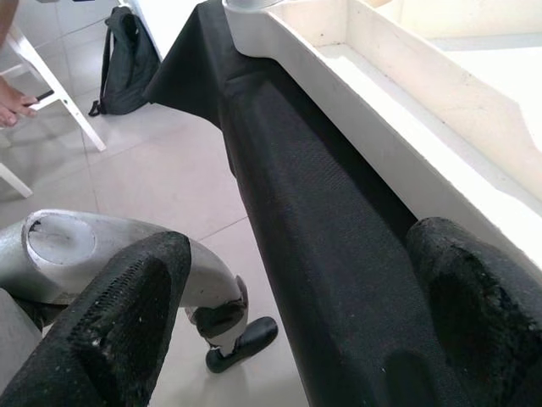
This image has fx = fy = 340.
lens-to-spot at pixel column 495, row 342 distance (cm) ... 6.4
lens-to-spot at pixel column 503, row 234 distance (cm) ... 11.0
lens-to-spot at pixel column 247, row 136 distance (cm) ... 24.6
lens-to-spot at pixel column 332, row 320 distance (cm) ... 15.5
